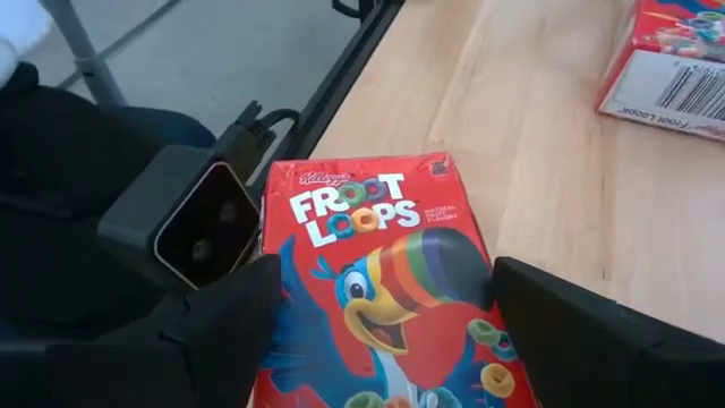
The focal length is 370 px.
[INFO] point-to-point distance pixel (420, 372)–pixel (662, 217) (mm): 140
[INFO] 3D distance between pixel (461, 110) and pixel (272, 61) (mm): 1562
[INFO] pixel (662, 217) depth estimate (mm): 160
[INFO] deeper of pixel (127, 240) and pixel (503, 134): pixel (503, 134)
[INFO] pixel (461, 110) z-depth (mm): 210
